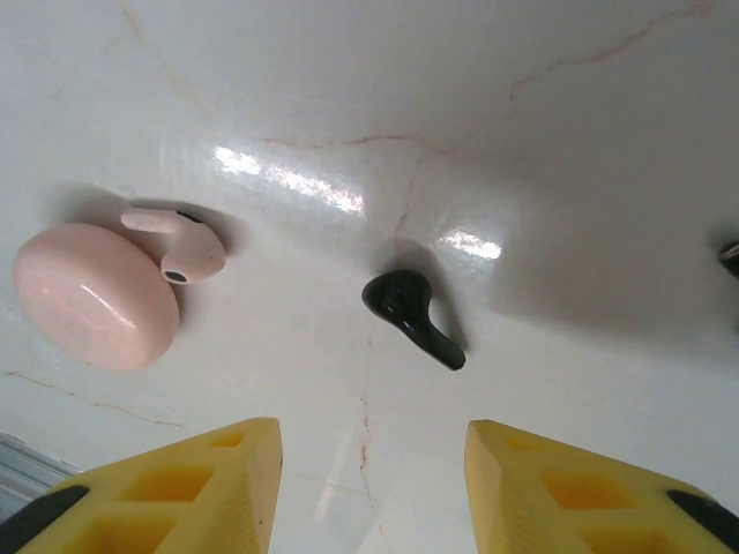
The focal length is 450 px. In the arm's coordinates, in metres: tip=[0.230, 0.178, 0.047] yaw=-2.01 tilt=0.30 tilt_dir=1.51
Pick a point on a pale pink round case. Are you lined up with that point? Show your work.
Pale pink round case: pixel (90, 289)
Where the gripper would land: (409, 335)
Offset right in the picture ≈ -0.084 m
Offset up in the picture ≈ 0.010 m
Picture right, in the arm's axes = (cos(yaw), sin(yaw)) = (cos(-2.01), sin(-2.01)) = (-0.425, -0.905)
Picture up, in the arm's axes = (-sin(yaw), cos(yaw)) = (0.905, -0.425)
Move = offset right × picture right + offset up × picture up = -0.084 × (-0.425, -0.905) + 0.010 × (0.905, -0.425) = (0.045, 0.072) m
Target = tip + move = (0.230, 0.178) + (0.045, 0.072) = (0.275, 0.250) m
Length of the move = √(0.045² + 0.072²) = 0.085 m
Lined up (within 0.02 m)? 0.085 ≥ 0.02, so no
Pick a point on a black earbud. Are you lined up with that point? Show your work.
Black earbud: pixel (398, 294)
Where the gripper would land: (409, 335)
Offset right in the picture ≈ -0.002 m
Offset up in the picture ≈ 0.018 m
Picture right, in the arm's axes = (cos(yaw), sin(yaw)) = (cos(-2.01), sin(-2.01)) = (-0.425, -0.905)
Picture up, in the arm's axes = (-sin(yaw), cos(yaw)) = (0.905, -0.425)
Move = offset right × picture right + offset up × picture up = -0.002 × (-0.425, -0.905) + 0.018 × (0.905, -0.425) = (0.017, -0.006) m
Target = tip + move = (0.230, 0.178) + (0.017, -0.006) = (0.247, 0.172) m
Length of the move = √(0.017² + (-0.006)²) = 0.018 m
Lined up (within 0.02 m)? 0.018 < 0.02, so yes
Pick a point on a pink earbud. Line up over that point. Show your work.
Pink earbud: pixel (193, 259)
Where the gripper would land: (409, 335)
Offset right in the picture ≈ -0.053 m
Offset up in the picture ≈ 0.021 m
Picture right, in the arm's axes = (cos(yaw), sin(yaw)) = (cos(-2.01), sin(-2.01)) = (-0.425, -0.905)
Picture up, in the arm's axes = (-sin(yaw), cos(yaw)) = (0.905, -0.425)
Move = offset right × picture right + offset up × picture up = -0.053 × (-0.425, -0.905) + 0.021 × (0.905, -0.425) = (0.042, 0.039) m
Target = tip + move = (0.230, 0.178) + (0.042, 0.039) = (0.272, 0.217) m
Length of the move = √(0.042² + 0.039²) = 0.057 m
Lined up before the move (within 0.02 m)? 0.057 ≥ 0.02, so no
